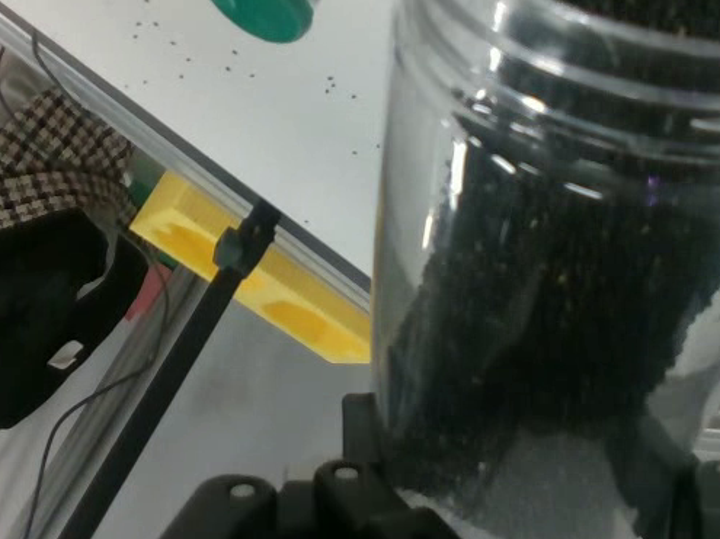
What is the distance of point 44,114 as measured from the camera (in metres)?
1.26

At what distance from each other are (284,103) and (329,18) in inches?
4.12

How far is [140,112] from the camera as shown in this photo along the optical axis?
2.559 feet

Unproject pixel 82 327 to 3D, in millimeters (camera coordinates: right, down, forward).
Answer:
(-425, 89, 1344)

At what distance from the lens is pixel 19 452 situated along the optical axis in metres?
2.65

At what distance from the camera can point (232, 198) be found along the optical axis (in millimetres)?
833

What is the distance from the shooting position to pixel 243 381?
177.9cm

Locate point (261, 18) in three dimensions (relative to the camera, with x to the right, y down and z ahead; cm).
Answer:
(-3.0, -7.7, 27.0)

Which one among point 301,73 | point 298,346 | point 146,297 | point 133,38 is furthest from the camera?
point 146,297

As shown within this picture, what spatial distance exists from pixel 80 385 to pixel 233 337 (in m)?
0.70

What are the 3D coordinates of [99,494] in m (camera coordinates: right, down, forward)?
(-0.190, 0.165, 0.643)

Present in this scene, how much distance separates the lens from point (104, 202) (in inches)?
51.15

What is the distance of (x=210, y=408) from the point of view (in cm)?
182.3

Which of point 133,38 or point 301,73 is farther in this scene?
point 133,38

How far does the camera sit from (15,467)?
2615 mm

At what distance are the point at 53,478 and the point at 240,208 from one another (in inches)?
71.03

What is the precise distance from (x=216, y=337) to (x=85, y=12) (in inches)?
60.09

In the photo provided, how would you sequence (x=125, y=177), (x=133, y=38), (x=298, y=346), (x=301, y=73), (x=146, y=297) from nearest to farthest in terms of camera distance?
(x=301, y=73) → (x=133, y=38) → (x=125, y=177) → (x=298, y=346) → (x=146, y=297)

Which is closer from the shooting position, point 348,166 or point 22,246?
point 348,166

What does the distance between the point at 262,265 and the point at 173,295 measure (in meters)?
1.65

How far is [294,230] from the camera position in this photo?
33.20 inches

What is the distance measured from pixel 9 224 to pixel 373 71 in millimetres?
860

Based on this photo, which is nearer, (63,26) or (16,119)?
(63,26)
